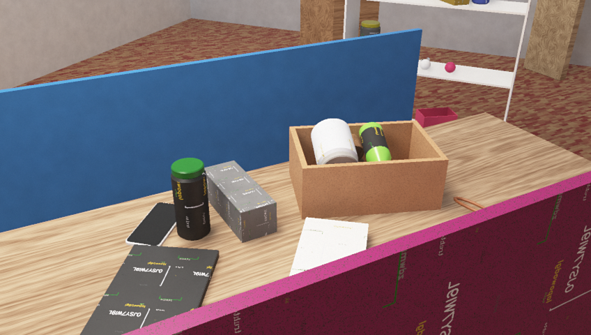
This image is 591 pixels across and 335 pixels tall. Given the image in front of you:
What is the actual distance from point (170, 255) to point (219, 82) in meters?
0.67

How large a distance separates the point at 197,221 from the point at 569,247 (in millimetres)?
631

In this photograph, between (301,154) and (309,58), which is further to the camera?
(309,58)

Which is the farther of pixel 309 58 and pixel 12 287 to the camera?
pixel 309 58

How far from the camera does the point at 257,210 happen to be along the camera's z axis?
1.04 meters

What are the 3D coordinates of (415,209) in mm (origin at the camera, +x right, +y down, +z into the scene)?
(253, 88, 1155)

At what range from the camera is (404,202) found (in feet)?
3.75

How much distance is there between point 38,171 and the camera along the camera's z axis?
4.590ft

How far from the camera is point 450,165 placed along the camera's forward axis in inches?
52.70

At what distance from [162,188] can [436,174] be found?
2.717 ft

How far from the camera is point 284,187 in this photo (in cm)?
124.1

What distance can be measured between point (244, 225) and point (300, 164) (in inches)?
6.70

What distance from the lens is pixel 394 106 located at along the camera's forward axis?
190.3cm

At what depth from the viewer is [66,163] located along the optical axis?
1.43 m

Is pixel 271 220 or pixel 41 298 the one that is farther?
pixel 271 220

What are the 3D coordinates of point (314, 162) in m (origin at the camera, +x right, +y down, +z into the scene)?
(0.045, -0.012, 1.284)

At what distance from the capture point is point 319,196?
3.630 feet

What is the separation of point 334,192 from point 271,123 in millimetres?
624

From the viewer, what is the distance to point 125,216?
1132mm

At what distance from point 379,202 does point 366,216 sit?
3.9cm

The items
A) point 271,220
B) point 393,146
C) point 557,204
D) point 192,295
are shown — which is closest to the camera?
point 557,204

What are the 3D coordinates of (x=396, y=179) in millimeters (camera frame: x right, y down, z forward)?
(207, 23, 1112)

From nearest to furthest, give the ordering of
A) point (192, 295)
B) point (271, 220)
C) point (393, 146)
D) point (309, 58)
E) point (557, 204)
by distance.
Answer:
point (557, 204)
point (192, 295)
point (271, 220)
point (393, 146)
point (309, 58)
